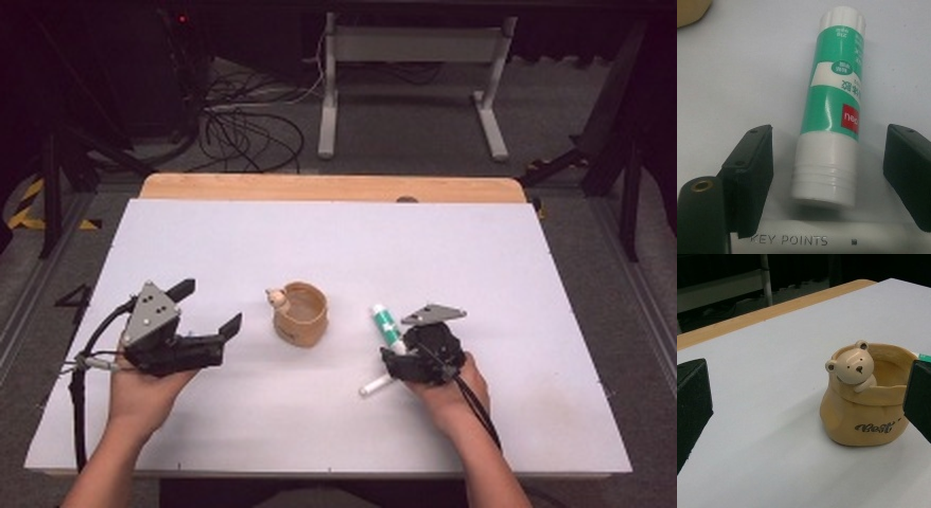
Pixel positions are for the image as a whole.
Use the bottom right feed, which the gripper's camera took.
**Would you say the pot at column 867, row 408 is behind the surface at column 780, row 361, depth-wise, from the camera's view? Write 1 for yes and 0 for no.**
0

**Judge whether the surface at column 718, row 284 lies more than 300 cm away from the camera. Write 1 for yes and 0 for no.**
0

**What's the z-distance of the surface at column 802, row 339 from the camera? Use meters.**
0.393 m from the camera.

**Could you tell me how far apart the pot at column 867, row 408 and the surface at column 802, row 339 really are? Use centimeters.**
Around 22.9 cm, point to point.

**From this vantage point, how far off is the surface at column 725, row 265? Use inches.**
73.3 in, roughly.

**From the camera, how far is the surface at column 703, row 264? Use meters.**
Approximately 1.761 m.

